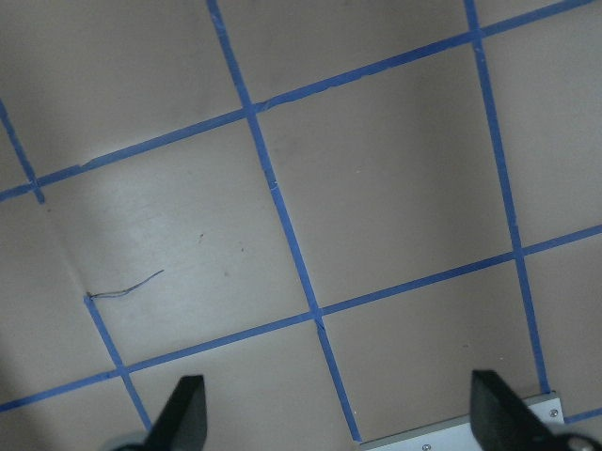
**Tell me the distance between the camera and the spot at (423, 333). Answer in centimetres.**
It's 51.9 cm away.

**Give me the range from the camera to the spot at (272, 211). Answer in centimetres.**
Roughly 48.1 cm from the viewpoint.

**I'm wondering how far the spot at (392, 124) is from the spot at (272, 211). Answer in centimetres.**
Estimated: 15.8 cm.

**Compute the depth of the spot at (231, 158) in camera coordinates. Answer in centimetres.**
Roughly 46.6 cm from the viewpoint.

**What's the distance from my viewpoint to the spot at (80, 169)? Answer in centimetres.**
Estimated at 46.9 cm.

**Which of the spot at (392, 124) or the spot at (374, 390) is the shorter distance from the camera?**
The closer one is the spot at (392, 124).

